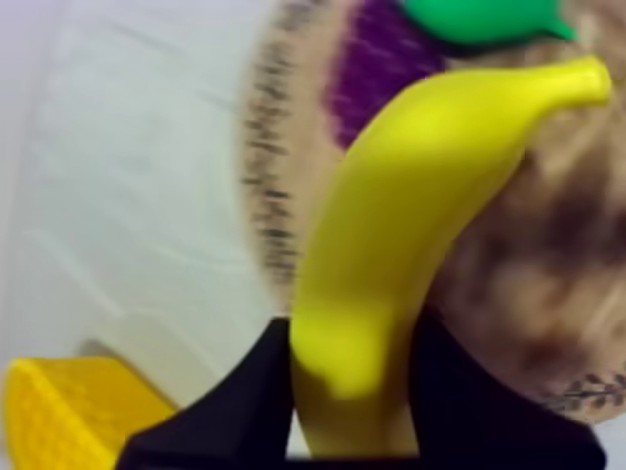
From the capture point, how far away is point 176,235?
1.226 ft

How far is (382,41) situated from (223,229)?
0.184 metres

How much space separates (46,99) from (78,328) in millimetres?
242

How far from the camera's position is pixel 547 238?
0.251 m

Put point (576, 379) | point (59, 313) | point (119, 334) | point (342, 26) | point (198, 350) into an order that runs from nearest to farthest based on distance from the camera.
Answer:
point (576, 379), point (342, 26), point (198, 350), point (119, 334), point (59, 313)

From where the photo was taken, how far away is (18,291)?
1.709ft

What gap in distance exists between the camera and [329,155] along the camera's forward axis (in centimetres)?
30.0

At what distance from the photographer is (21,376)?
334 mm

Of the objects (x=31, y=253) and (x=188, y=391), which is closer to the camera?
(x=188, y=391)

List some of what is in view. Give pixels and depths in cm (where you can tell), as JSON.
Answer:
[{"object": "basket", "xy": [63, 405], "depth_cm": 31.0}, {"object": "yellow banana", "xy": [425, 213]}, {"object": "green pear", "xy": [489, 15]}]

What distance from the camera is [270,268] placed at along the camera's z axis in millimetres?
321

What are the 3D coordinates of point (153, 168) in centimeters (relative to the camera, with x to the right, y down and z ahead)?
(-13.1, -5.4, 37.7)

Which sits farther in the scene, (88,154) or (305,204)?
(88,154)

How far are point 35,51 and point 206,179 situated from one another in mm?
277

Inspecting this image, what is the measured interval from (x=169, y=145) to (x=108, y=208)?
0.316 feet

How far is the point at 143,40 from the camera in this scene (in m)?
0.367

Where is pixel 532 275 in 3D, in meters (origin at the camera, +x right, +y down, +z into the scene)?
(0.126, 0.023, 0.257)

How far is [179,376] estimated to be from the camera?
397 mm
